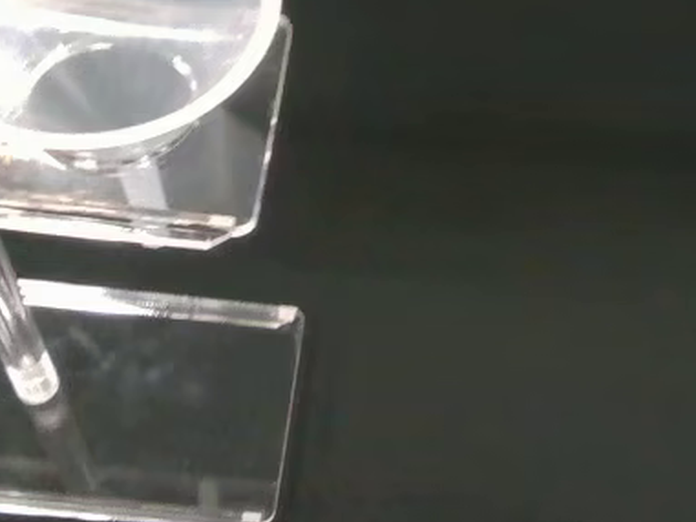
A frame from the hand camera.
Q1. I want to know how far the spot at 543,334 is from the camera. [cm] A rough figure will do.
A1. 47

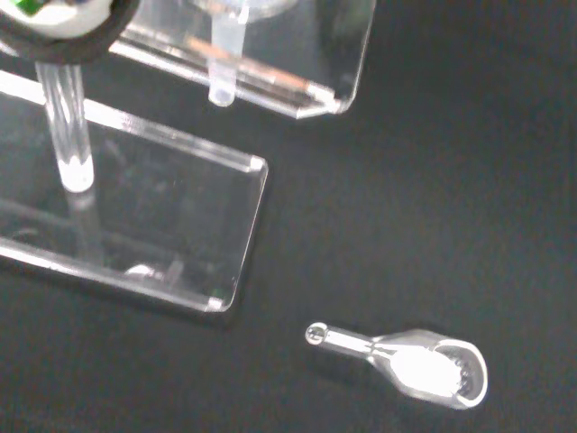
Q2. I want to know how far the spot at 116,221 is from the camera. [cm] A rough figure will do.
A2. 31

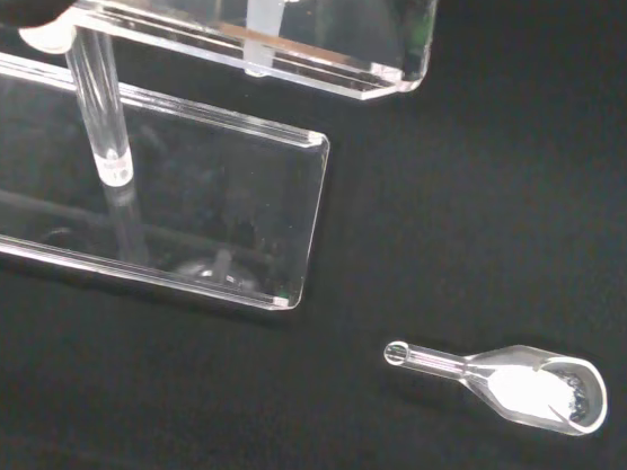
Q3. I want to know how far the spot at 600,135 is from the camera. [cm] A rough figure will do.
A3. 40

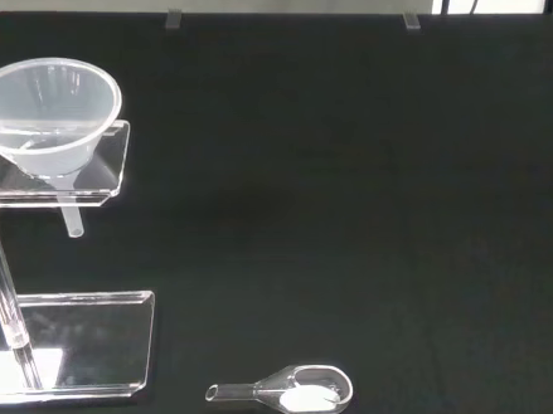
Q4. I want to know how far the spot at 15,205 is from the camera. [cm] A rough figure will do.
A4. 46

